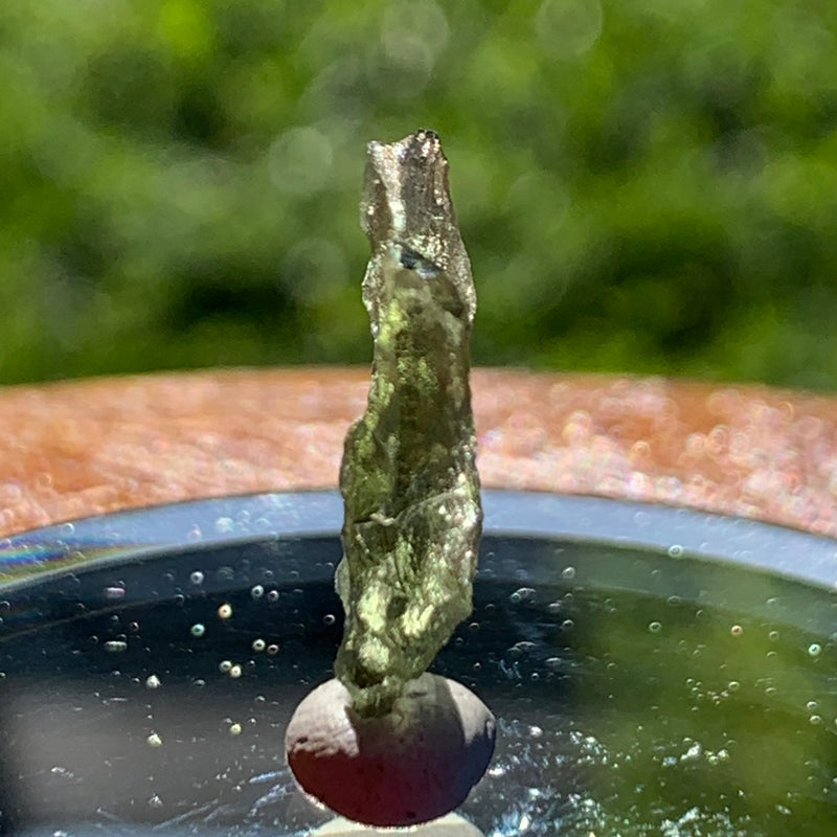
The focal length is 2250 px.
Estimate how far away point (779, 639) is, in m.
0.134
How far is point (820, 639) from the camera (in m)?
0.132
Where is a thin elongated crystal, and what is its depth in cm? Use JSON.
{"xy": [410, 432], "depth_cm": 10.8}
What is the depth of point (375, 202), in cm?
10.8
